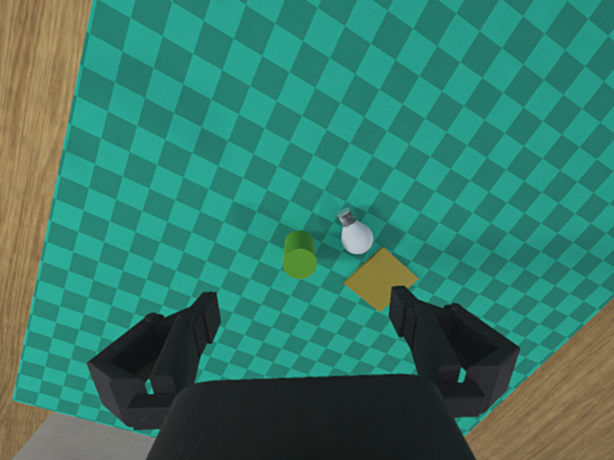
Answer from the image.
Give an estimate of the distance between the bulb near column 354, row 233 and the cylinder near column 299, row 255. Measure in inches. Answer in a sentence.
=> The 3D distance between the bulb near column 354, row 233 and the cylinder near column 299, row 255 comes to 1.9 in.
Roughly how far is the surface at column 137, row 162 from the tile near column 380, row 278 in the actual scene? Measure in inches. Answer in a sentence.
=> The surface at column 137, row 162 and the tile near column 380, row 278 sit about 9.1 in from each other.
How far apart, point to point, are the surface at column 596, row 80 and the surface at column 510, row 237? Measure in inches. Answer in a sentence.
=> As the crow flies, the surface at column 596, row 80 to the surface at column 510, row 237 is 5.2 in.
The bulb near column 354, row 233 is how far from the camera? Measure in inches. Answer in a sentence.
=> From the viewpoint of this photo, the bulb near column 354, row 233 is 8.4 in away.
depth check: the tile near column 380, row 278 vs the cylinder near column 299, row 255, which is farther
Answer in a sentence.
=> Comparing the tile near column 380, row 278 with the cylinder near column 299, row 255, the object at greater depth is the tile.
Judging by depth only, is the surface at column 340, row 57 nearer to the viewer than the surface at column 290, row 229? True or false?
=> true
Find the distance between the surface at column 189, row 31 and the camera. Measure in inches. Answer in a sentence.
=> In camera coordinates, the surface at column 189, row 31 has a depth of 7.1 in.
